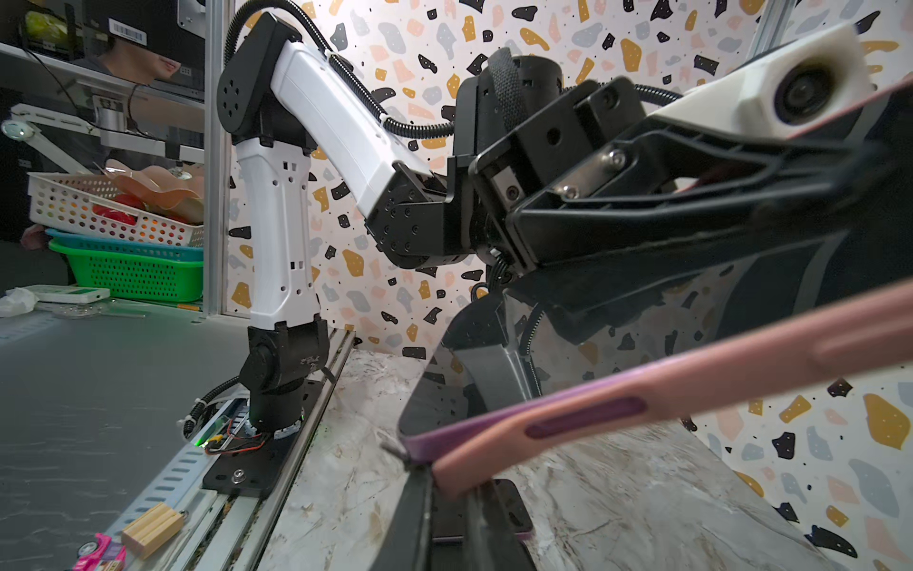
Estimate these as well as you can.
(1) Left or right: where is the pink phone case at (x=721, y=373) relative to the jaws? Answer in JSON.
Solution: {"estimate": "right"}
